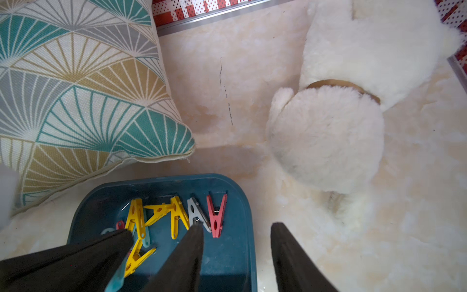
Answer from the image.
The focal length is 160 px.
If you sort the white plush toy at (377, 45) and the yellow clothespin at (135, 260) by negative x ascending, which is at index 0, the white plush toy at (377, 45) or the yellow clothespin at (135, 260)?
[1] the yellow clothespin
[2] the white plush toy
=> [2]
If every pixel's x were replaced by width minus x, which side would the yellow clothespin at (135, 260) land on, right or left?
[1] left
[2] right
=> [2]
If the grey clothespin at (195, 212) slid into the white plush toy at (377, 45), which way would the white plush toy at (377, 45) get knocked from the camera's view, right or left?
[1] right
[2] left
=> [1]
